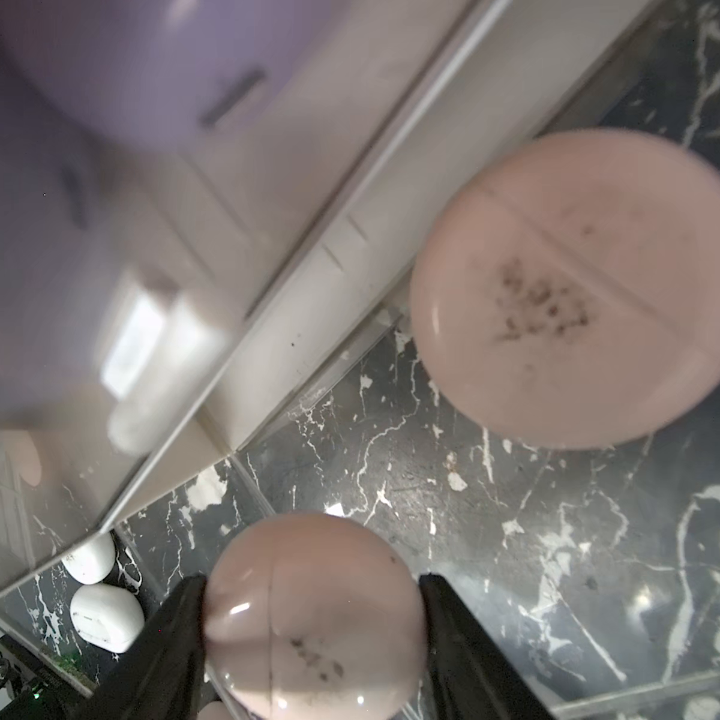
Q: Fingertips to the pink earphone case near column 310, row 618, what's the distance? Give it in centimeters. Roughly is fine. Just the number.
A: 2
